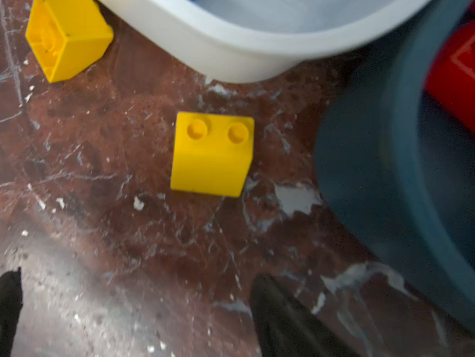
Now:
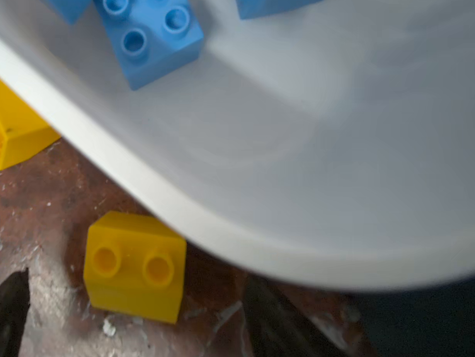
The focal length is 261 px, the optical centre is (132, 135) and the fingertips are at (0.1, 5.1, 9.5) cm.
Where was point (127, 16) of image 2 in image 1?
out of view
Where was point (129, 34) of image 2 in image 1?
out of view
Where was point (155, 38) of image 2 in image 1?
out of view
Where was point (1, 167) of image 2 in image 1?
[52, 80]
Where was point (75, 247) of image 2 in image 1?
[110, 144]
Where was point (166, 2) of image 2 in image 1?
out of view
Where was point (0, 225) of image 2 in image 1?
[48, 131]
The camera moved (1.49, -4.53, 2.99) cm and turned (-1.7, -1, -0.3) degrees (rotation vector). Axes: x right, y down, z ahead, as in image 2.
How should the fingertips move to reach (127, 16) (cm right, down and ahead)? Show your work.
Same point in image 1: out of view, so can't triangulate
Depth by eye ≈ 9.5 cm
Right of the camera ≈ -0.2 cm
Down from the camera ≈ -4.0 cm
From the fingertips = (right, down, depth) - fingertips = (-0.2, -4.0, 9.5) - (0.1, 5.1, 9.5) = (-0.3, -9.1, 0.0) cm
Would closing now pinch that exact spot? no
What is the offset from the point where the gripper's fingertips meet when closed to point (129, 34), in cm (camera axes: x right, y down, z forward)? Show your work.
Same point in image 1: out of view, so can't triangulate
Depth by eye ≈ 9.1 cm
Right of the camera ≈ -0.1 cm
Down from the camera ≈ -3.3 cm
From the fingertips = (right, down, depth) - fingertips = (-0.1, -3.3, 9.1) - (0.1, 5.1, 9.5) = (-0.2, -8.4, -0.4) cm
Would closing now pinch that exact spot? no
